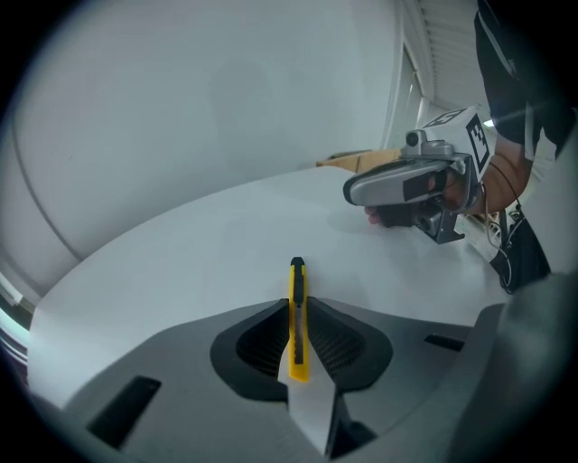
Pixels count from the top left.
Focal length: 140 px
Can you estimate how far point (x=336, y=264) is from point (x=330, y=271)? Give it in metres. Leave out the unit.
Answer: 0.013
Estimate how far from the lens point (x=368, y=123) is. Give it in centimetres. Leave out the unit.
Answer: 76.4
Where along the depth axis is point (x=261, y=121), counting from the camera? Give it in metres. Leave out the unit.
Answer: 0.334
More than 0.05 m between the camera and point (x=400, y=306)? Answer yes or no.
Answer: yes
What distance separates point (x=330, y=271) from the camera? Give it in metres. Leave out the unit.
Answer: 0.150
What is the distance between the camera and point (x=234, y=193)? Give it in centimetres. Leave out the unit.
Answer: 27.5
